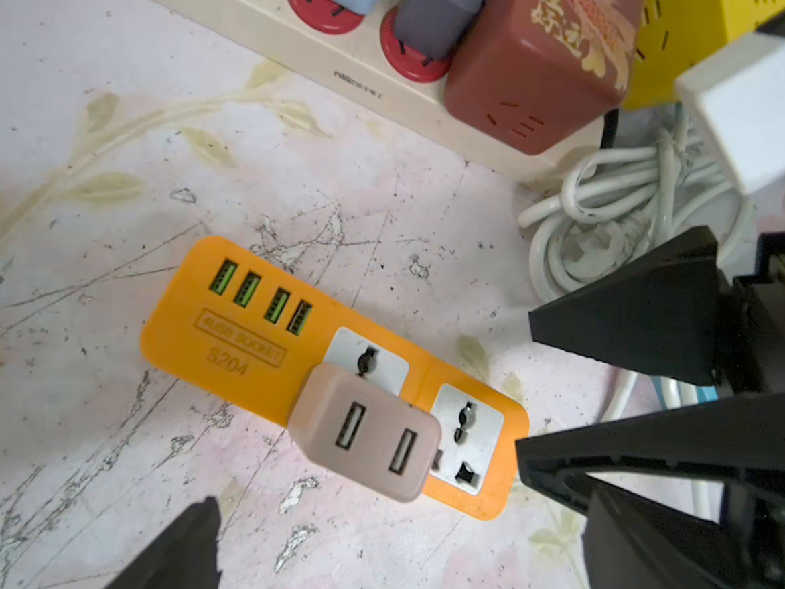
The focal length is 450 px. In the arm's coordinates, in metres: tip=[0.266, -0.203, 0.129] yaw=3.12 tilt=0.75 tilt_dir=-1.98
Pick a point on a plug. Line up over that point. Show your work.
Plug: at (366, 429)
Where the gripper would land: (361, 486)
Offset right in the image: about 0.001 m
Offset up in the image: about 0.015 m
Image right, in the arm's axes = (cos(yaw), sin(yaw)) = (cos(3.12), sin(3.12)) = (-1.000, 0.022)
Image up, in the arm's axes = (-sin(yaw), cos(yaw)) = (-0.022, -1.000)
Move = offset right * image right + offset up * image up = 0.001 * (-1.000, 0.022) + 0.015 * (-0.022, -1.000) = (-0.001, -0.015) m
Goal = tip + move = (0.266, -0.203) + (-0.001, -0.015) = (0.265, -0.218) m
Distance to move = sqrt((-0.001)^2 + (-0.015)^2) = 0.015 m
Lined up before the move (within 0.02 m)? 0.015 < 0.02, so yes
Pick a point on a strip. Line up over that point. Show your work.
Strip: at (251, 327)
Where the gripper would land: (361, 486)
Offset right in the image: about -0.032 m
Offset up in the image: about 0.046 m
Image right, in the arm's axes = (cos(yaw), sin(yaw)) = (cos(3.12), sin(3.12)) = (-1.000, 0.022)
Image up, in the arm's axes = (-sin(yaw), cos(yaw)) = (-0.022, -1.000)
Move = offset right * image right + offset up * image up = -0.032 * (-1.000, 0.022) + 0.046 * (-0.022, -1.000) = (0.031, -0.047) m
Goal = tip + move = (0.266, -0.203) + (0.031, -0.047) = (0.297, -0.250) m
Distance to move = sqrt(0.031^2 + (-0.047)^2) = 0.056 m
Lined up before the move (within 0.02 m)? 0.056 >= 0.02, so no
